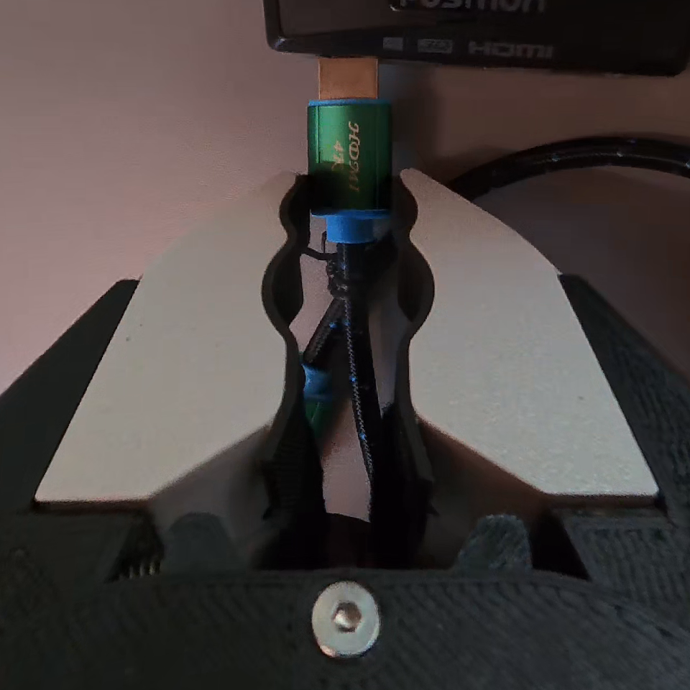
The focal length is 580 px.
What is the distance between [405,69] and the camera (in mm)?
135

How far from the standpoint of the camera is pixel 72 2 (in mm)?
150

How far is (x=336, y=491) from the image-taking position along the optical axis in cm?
17.2

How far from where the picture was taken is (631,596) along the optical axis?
60 mm

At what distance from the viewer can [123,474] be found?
0.070m

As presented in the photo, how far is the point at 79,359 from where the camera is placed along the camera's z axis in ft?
0.271

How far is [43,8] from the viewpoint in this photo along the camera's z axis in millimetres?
152

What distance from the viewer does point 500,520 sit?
0.065m
